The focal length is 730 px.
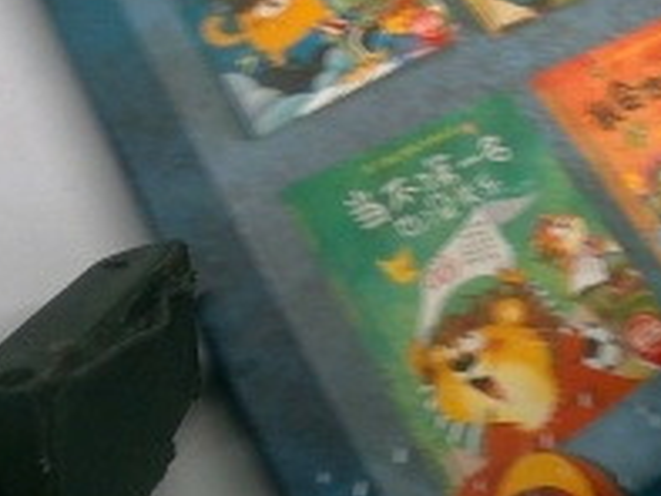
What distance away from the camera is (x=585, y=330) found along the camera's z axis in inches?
3.70

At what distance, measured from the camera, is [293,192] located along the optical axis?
10.1 centimetres

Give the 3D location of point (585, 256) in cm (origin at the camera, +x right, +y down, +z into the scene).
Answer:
(3.5, 0.1, 9.7)

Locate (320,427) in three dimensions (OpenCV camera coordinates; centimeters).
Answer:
(-0.1, 2.2, 9.0)

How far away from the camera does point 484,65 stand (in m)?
0.112

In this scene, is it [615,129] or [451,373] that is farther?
[615,129]

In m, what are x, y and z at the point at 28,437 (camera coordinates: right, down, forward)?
(-0.025, 0.016, 0.064)

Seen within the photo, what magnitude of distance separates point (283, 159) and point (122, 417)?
0.042 m

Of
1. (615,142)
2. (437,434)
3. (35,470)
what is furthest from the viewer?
(615,142)

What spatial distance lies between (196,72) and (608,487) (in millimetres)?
82

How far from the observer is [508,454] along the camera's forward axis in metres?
0.089

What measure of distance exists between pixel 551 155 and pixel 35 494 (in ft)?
0.255

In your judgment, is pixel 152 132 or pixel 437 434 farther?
pixel 152 132

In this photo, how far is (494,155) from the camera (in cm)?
10.4

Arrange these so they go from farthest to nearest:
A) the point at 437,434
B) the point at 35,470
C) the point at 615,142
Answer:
the point at 615,142
the point at 437,434
the point at 35,470

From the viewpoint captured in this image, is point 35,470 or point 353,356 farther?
point 353,356

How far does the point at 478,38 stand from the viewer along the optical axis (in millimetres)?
115

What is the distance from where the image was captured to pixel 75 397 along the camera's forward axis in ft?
0.221

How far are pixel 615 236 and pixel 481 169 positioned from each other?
0.021m

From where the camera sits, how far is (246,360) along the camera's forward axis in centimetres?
9.2

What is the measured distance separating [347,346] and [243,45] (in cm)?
4.9

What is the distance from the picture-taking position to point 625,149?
0.114 m
